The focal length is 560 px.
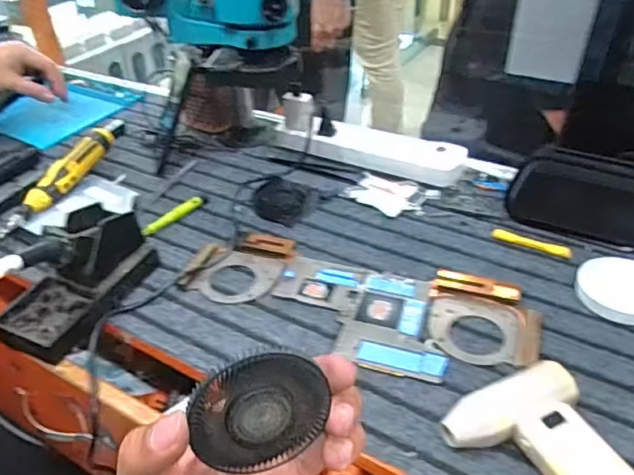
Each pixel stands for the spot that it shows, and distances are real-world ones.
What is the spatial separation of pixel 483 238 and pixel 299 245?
20.7 centimetres

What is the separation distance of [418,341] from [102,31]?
1.277 meters

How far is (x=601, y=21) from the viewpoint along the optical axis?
0.577 metres

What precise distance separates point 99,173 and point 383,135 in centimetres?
40.3

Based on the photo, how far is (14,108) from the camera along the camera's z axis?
87.8 cm

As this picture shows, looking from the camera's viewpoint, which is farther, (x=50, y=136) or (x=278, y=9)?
(x=50, y=136)

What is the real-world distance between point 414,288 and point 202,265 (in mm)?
226

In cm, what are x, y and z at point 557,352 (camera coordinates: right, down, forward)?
(20.9, 10.0, 49.4)

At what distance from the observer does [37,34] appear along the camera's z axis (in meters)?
1.138

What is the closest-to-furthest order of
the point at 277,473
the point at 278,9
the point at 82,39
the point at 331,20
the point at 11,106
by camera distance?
the point at 277,473, the point at 278,9, the point at 11,106, the point at 331,20, the point at 82,39

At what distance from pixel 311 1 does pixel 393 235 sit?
2.476 ft

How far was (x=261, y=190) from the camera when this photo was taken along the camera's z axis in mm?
713

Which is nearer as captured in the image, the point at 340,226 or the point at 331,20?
the point at 340,226

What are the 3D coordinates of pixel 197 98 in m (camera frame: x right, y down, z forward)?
(-0.181, -0.211, 0.849)

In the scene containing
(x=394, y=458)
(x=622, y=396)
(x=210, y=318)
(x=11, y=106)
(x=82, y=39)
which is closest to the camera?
(x=394, y=458)

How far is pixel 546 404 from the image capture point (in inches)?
16.65

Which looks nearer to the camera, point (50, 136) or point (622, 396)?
point (622, 396)

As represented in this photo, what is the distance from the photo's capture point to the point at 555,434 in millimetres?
404

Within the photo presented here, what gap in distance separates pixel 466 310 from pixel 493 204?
193 mm

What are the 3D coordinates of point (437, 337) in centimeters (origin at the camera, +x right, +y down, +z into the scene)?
(11.0, 9.2, 51.4)

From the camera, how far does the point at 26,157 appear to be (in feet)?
2.654

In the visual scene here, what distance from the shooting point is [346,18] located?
4.042 feet

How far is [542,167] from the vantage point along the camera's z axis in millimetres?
620
